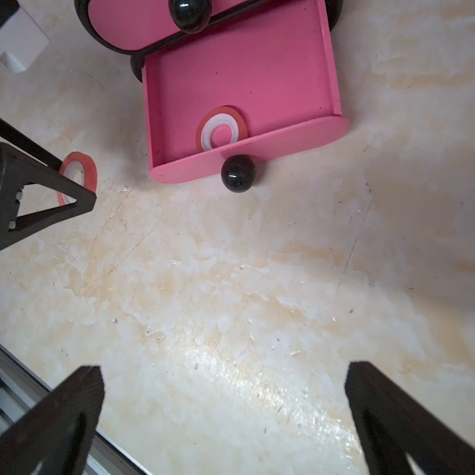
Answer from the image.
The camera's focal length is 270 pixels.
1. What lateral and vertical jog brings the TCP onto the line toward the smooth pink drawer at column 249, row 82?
0.026 metres to the right, then 0.095 metres up
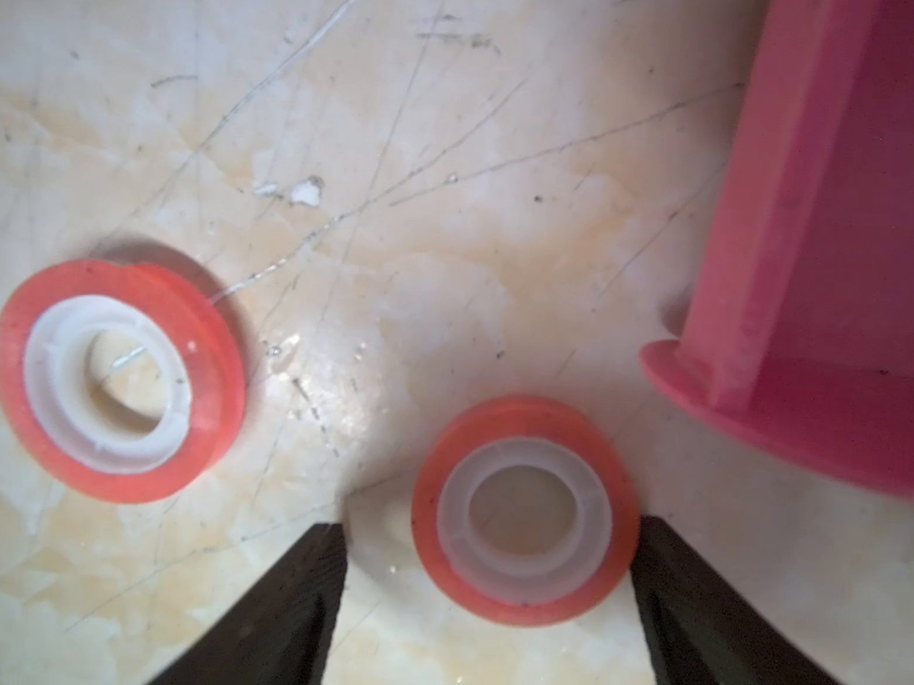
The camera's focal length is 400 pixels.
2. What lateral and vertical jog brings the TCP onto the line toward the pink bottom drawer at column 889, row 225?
0.081 metres to the right, then 0.070 metres up
